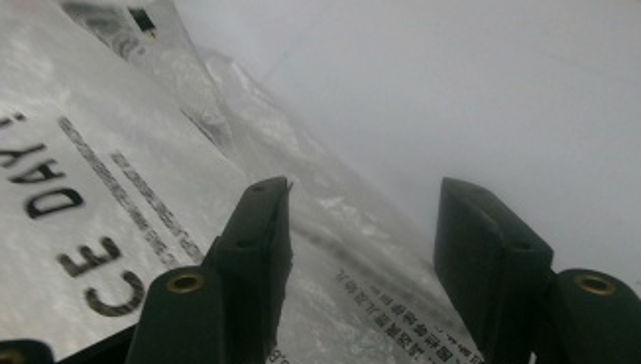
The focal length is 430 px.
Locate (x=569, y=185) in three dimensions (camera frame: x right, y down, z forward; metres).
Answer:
(0.084, 0.001, 0.142)

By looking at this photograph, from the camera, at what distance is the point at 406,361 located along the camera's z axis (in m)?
0.10

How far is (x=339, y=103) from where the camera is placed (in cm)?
16.5

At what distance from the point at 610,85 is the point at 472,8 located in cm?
6.5

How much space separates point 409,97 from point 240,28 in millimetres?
81

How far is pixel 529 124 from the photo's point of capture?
0.512 ft

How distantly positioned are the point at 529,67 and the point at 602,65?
3.0 cm

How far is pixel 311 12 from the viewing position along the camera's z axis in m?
0.19

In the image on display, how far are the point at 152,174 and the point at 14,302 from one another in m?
0.05

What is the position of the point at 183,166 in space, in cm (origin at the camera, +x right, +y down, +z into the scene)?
(-4.7, -0.5, 15.0)

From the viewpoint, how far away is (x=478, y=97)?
0.539ft

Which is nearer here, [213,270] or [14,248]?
[213,270]

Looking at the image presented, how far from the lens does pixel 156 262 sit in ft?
0.39

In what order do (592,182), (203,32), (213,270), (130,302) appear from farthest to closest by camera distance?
(203,32) → (592,182) → (130,302) → (213,270)

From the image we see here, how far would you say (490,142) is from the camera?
0.501 feet

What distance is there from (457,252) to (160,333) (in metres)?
0.06

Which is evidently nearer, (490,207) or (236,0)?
(490,207)

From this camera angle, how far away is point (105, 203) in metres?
0.14

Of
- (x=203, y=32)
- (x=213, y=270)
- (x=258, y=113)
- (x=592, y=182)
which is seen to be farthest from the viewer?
(x=203, y=32)

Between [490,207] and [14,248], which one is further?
[14,248]

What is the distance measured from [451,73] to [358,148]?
0.172 ft

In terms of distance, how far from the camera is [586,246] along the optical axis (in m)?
0.13

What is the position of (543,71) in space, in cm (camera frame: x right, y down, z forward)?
(8.9, -4.4, 17.0)
